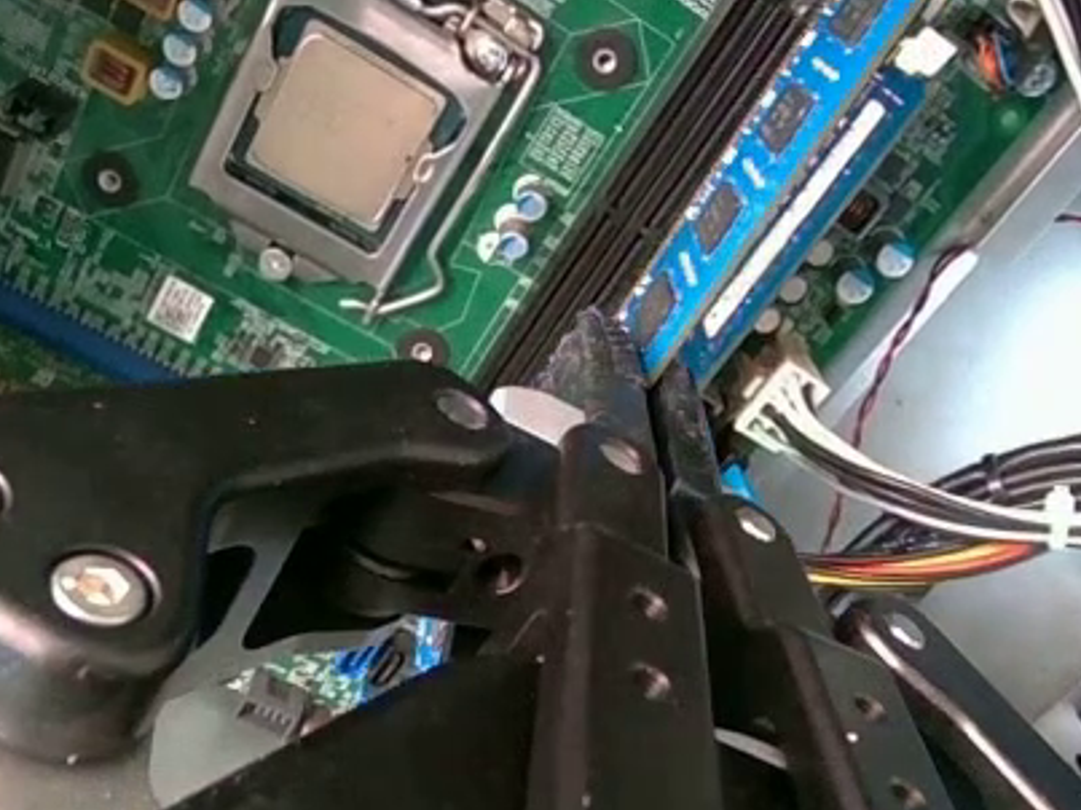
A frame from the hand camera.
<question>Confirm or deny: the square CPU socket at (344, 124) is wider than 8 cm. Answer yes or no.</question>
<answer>no</answer>
